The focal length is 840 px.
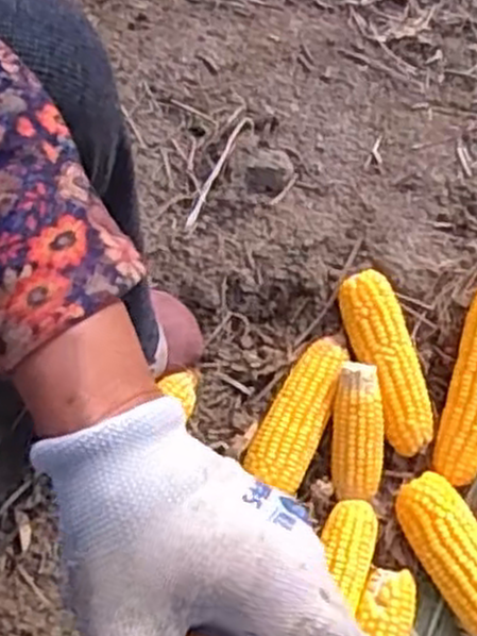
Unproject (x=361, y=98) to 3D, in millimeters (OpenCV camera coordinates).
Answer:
(130, -232, 866)

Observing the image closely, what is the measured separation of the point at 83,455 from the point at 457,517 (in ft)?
1.624

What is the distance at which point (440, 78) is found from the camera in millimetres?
886

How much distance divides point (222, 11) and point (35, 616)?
635mm

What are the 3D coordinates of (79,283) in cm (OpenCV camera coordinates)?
(-5.7, -1.3, 30.1)

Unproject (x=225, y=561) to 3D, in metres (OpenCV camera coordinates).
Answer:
(-0.004, 0.077, 0.277)

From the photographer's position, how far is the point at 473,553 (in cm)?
69.6

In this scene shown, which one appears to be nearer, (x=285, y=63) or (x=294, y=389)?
(x=294, y=389)

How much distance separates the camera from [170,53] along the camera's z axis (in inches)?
34.60

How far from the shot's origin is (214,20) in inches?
35.62

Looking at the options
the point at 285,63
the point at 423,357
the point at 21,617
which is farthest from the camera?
the point at 285,63

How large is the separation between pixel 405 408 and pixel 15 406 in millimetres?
346

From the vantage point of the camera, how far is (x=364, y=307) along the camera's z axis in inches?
29.66

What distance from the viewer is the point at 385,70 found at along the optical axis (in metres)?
0.886

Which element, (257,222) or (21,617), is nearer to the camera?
(21,617)

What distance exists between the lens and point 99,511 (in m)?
0.283

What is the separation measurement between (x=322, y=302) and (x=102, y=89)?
1.384 ft

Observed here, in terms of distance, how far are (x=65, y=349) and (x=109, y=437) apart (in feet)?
0.114

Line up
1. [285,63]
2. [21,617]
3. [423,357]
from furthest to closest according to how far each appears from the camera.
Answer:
[285,63] → [423,357] → [21,617]

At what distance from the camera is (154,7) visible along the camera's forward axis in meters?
0.914

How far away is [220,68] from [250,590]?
69.7 centimetres

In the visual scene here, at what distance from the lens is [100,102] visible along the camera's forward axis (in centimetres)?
41.8
